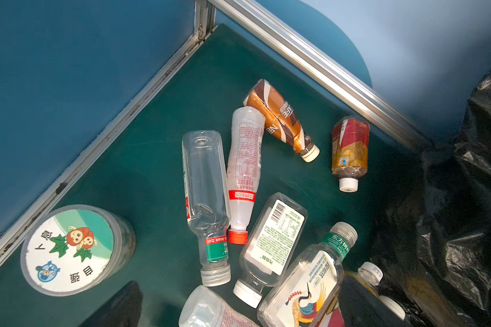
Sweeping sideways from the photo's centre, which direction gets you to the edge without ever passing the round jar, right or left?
right
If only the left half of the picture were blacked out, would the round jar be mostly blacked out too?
yes
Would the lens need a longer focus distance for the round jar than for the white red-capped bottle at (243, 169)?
no
